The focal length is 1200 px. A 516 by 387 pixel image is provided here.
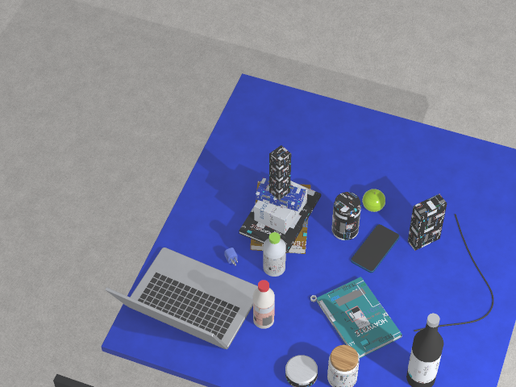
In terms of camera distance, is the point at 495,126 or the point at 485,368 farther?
the point at 495,126

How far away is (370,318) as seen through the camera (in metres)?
3.258

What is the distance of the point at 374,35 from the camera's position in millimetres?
5162

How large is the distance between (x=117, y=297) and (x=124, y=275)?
1.276m

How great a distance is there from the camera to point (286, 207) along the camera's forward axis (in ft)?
11.061

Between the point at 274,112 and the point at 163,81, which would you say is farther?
the point at 163,81

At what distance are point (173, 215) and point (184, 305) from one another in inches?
12.38

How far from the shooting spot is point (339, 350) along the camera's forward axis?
3092mm

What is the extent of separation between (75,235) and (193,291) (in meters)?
1.332

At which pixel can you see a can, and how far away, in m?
(301,371), 3.145 m

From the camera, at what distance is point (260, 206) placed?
337.8cm

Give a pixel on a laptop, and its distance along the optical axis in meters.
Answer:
[192, 297], 3.308 meters

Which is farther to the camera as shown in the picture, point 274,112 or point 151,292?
point 274,112

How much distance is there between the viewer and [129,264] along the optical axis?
446.5cm

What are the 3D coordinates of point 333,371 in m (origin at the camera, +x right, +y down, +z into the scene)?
(0.193, 0.456, 3.086)

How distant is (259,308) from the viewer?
3183mm

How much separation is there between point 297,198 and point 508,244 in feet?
2.028

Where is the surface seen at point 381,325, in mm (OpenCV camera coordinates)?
(334, 356, 3246)

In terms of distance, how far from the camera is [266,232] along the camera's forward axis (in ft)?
11.182
